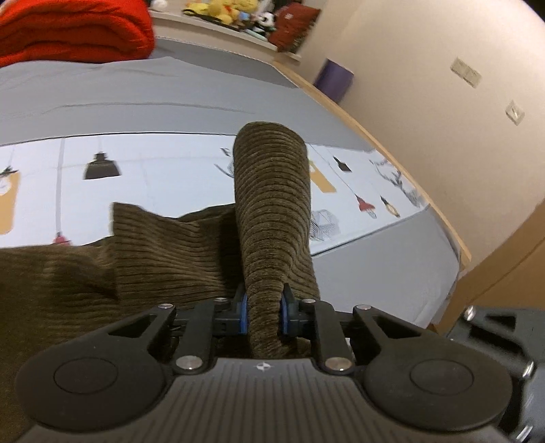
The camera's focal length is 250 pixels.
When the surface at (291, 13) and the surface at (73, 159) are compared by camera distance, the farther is the surface at (291, 13).
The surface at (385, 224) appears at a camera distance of 60.7 centimetres.
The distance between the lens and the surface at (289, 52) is 139.1 centimetres.
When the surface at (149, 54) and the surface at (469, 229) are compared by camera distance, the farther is the surface at (469, 229).
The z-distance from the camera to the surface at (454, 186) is 109.4 centimetres.
